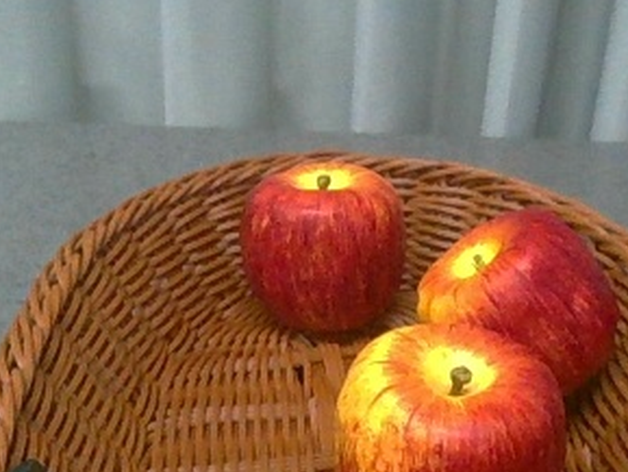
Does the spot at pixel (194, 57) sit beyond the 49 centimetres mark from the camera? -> yes
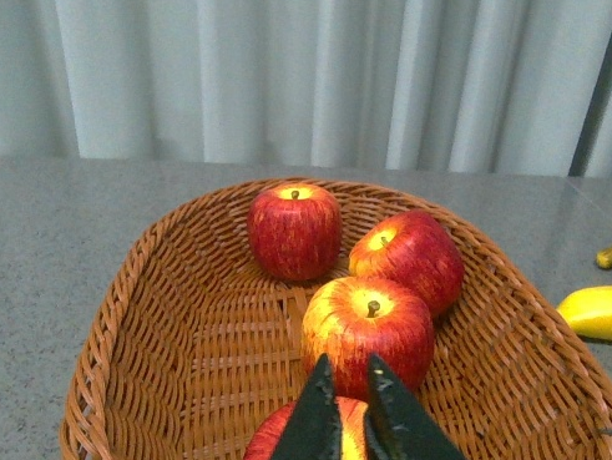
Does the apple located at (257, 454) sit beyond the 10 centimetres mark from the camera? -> yes
